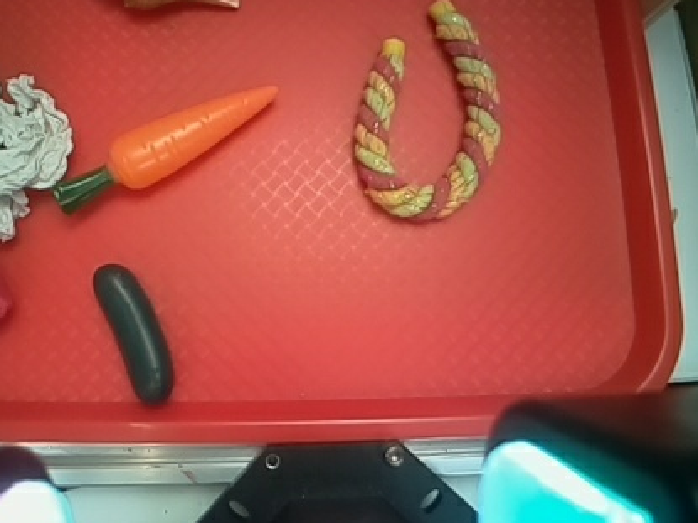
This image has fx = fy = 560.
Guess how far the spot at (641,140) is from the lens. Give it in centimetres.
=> 30.6cm
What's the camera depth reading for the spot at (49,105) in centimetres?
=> 27.2cm
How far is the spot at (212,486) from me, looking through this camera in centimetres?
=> 27.3cm
